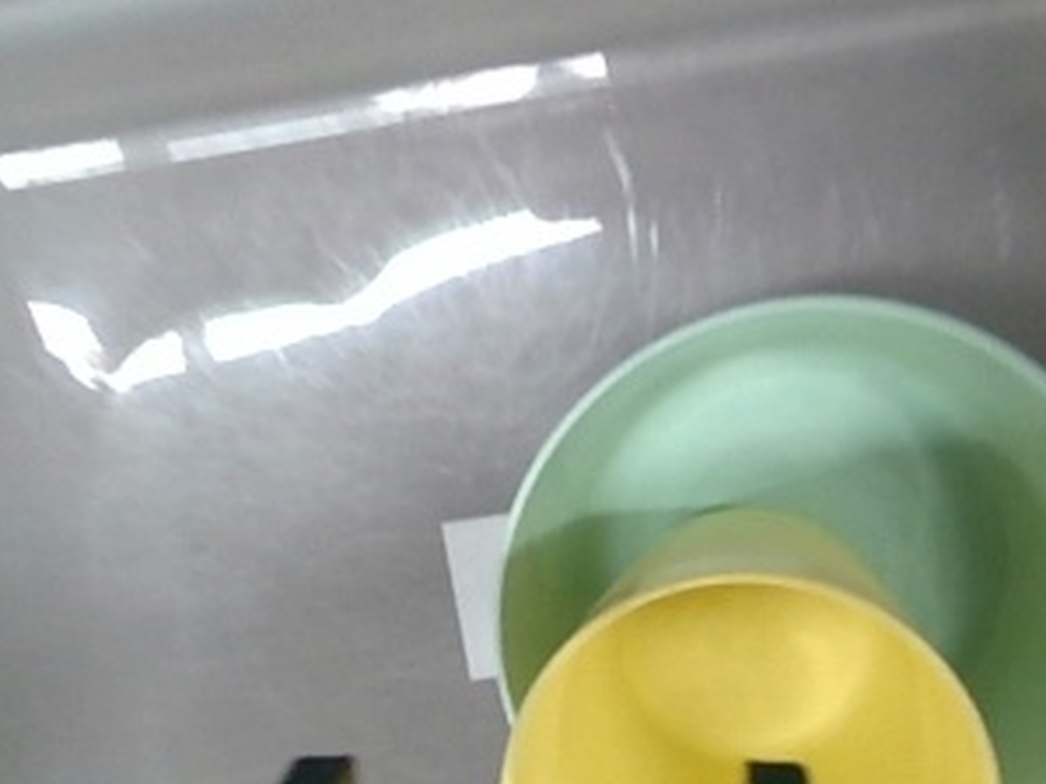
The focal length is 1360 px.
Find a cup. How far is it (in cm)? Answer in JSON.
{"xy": [746, 642], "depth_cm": 28.4}
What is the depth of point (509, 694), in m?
0.248
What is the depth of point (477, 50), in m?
0.271
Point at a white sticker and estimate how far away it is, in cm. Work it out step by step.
Position in the image: (474, 537)
Edge pixels: (474, 519), (474, 677)
Span in the image = 677 - 519 = 158 px
Actual span ≈ 3.5 cm
Distance = focal length · actual span / span in the image = 1360 · 3.5 / 158 = 30.1 cm
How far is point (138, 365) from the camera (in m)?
0.289
